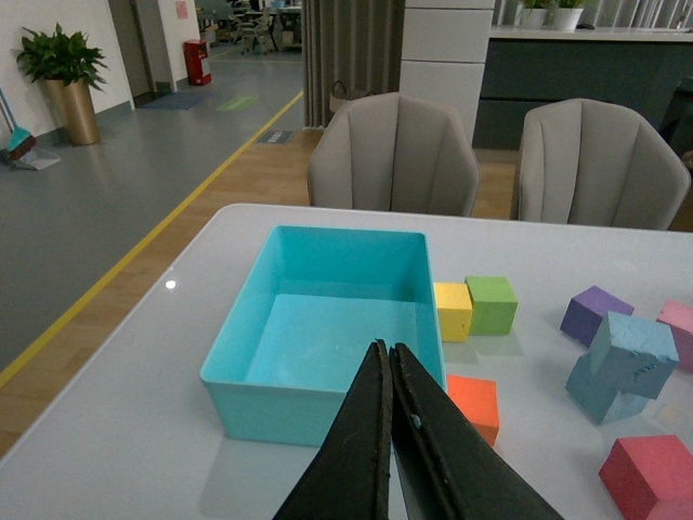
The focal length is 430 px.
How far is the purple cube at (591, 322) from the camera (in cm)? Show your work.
True span ≈ 7.5 cm
Endpoints: (580, 341), (609, 294)
Span in pixels = √((609 − 580)² + (341 − 294)²) = 55 px
Depth = focal length × true span / span in pixels = 430 × 7.5 / 55 = 58.6 cm
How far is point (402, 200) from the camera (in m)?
1.20
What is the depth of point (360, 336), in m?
0.60
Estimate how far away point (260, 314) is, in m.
0.59
